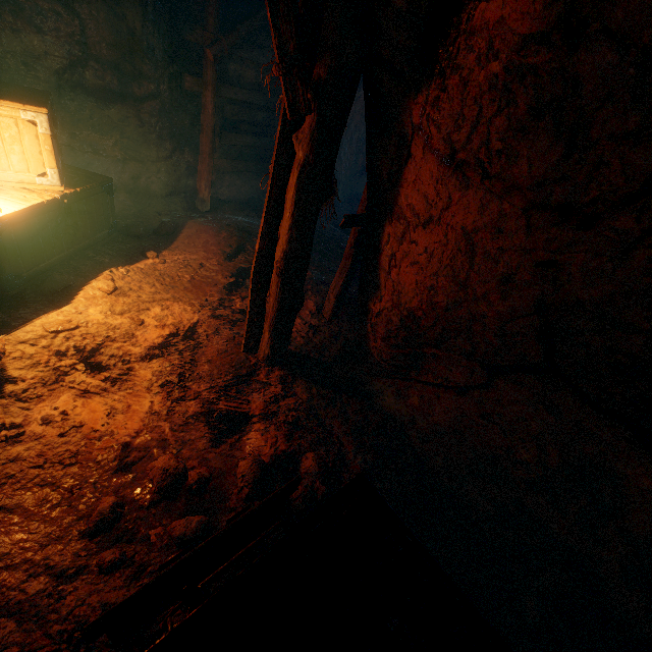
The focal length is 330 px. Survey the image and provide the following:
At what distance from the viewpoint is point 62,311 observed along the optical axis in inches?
145

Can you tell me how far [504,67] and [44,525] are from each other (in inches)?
162

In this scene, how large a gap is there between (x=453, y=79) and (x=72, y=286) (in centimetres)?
452

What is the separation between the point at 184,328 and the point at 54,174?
2.37 m

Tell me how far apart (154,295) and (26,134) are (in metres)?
2.14

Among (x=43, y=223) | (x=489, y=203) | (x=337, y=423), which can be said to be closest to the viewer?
(x=489, y=203)

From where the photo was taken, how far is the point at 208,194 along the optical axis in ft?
23.0

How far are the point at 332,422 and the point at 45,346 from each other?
3.05 meters

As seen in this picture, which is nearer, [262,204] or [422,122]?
[422,122]

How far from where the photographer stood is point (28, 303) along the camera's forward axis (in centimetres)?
368

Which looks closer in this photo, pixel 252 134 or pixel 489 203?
pixel 489 203

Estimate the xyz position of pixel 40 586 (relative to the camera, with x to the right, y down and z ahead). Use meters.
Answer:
(-1.76, 1.60, 2.01)

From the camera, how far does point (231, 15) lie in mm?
5883

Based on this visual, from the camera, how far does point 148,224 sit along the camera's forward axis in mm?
6137

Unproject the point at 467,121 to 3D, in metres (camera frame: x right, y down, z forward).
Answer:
(0.88, -1.28, 2.04)

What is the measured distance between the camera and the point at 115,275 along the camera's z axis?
4426 millimetres

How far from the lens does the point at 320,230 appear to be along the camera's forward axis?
8.08 meters

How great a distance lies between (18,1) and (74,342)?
4.62 meters

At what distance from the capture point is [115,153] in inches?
245

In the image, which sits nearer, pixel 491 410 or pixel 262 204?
pixel 491 410

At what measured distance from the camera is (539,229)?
2002 millimetres

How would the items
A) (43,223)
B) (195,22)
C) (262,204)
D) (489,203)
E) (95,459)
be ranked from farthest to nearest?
(262,204)
(195,22)
(43,223)
(95,459)
(489,203)

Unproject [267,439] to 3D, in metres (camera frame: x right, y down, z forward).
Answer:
(-0.57, 1.10, 3.15)
